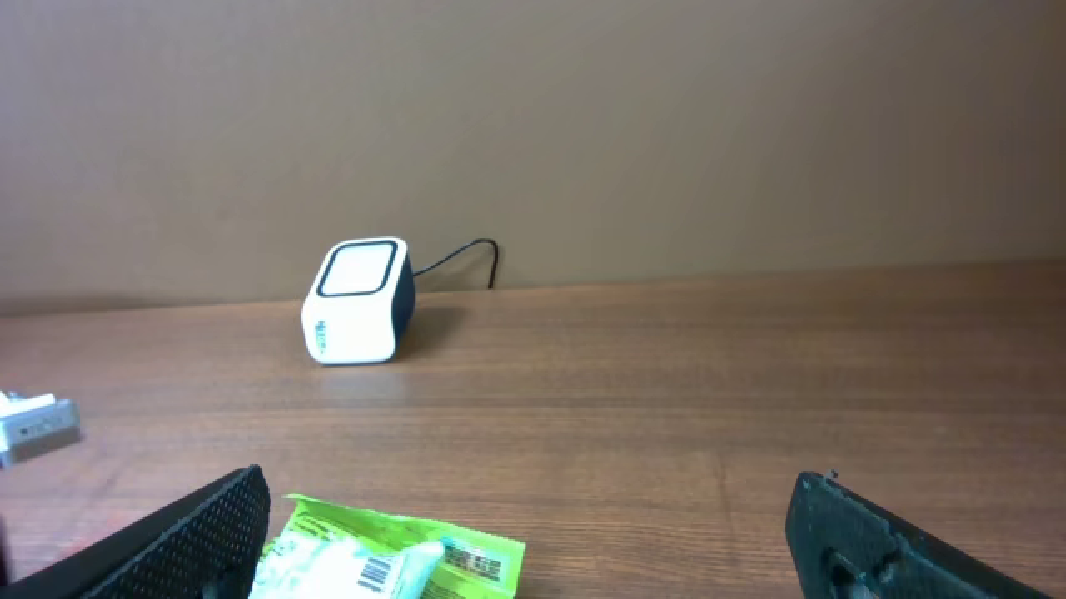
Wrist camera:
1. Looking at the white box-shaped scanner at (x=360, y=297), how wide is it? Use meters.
around 0.104 meters
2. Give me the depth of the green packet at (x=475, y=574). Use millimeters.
around 265 millimeters
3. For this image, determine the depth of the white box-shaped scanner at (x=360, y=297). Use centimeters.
around 50.4 centimeters
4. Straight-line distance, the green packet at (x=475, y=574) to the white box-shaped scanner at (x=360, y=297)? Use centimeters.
around 30.5 centimeters
